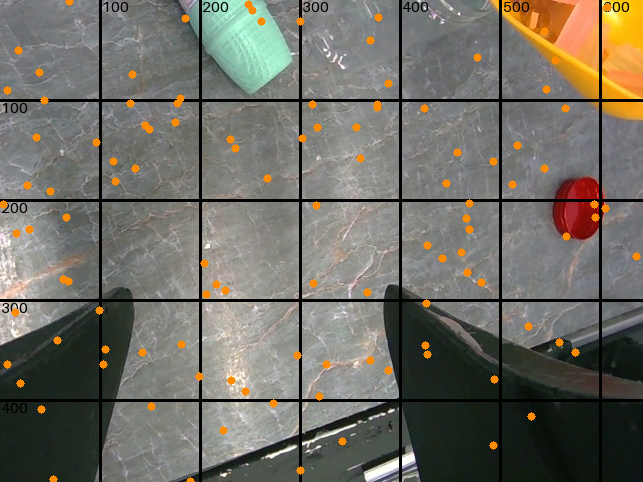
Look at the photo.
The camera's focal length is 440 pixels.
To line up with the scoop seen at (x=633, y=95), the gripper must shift right.
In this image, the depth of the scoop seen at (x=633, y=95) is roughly 19.7 cm.
